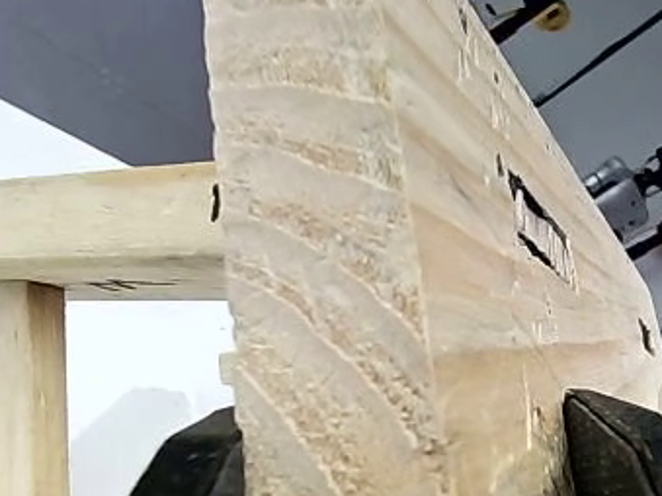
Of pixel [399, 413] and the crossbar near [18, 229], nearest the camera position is pixel [399, 413].
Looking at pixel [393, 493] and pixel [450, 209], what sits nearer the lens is pixel [393, 493].
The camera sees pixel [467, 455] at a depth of 6 centimetres.
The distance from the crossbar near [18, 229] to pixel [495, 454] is 11 centimetres.
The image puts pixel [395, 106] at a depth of 8 centimetres.
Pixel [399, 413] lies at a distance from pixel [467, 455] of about 1 centimetre.
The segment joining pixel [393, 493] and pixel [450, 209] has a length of 4 centimetres.
